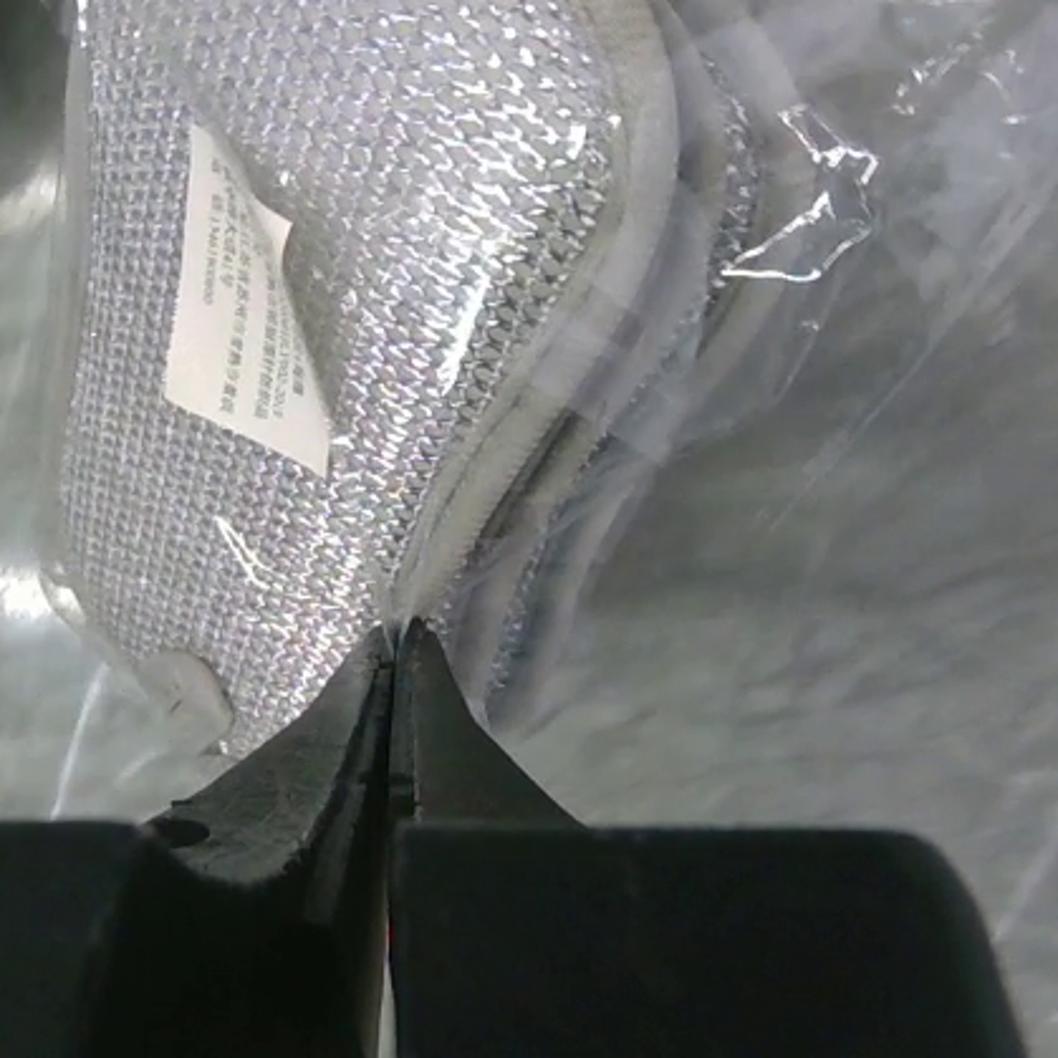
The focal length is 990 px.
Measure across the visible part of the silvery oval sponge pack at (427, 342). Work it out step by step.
Actual size ≈ 13.5 cm
Edges: (67, 328), (736, 354)
Size in pixels = √((736 - 67)² + (354 - 328)²) = 670 px
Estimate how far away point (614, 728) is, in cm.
23.7
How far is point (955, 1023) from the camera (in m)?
0.030
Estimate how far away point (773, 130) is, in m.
0.201
